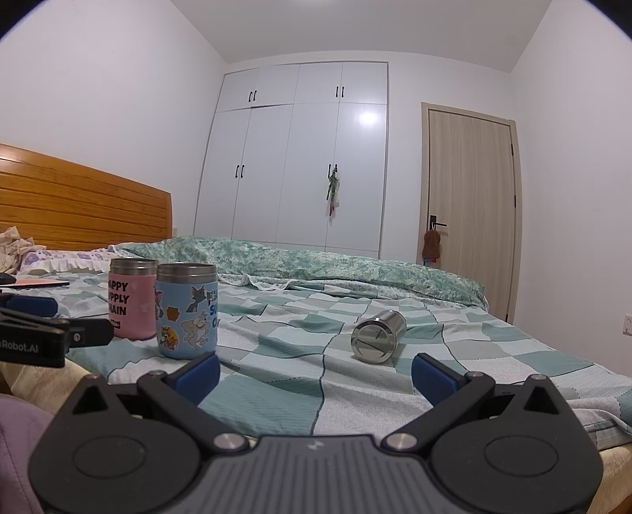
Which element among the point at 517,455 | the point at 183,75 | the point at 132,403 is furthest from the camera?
the point at 183,75

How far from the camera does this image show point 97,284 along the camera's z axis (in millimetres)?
734

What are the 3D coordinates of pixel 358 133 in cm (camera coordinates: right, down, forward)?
(34.9, -129.3, 226.0)

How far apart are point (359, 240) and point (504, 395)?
228.5 centimetres

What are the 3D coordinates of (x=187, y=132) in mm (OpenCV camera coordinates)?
(-1187, -1385, 2211)

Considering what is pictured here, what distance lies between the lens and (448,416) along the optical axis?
0.213 ft

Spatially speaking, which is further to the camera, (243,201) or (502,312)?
(243,201)

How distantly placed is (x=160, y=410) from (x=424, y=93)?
113.57 inches

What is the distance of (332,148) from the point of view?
231.3 cm

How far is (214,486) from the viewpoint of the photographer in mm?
41

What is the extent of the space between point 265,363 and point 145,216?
2.031 m

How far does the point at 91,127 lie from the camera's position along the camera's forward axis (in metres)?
1.232

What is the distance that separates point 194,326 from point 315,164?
2.299 m

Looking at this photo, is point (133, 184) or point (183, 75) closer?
point (133, 184)

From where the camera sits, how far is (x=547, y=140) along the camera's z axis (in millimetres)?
1509

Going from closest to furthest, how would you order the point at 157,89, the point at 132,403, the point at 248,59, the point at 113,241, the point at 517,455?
the point at 517,455 → the point at 132,403 → the point at 113,241 → the point at 157,89 → the point at 248,59

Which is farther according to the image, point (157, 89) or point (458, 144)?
point (458, 144)

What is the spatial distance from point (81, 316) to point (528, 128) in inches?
117.10

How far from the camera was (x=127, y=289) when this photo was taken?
339 mm

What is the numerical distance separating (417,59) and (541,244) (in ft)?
6.679

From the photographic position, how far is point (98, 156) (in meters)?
1.369

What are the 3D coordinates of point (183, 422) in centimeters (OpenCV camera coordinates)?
(-3.3, 3.4, 6.1)

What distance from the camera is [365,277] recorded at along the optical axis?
1125mm
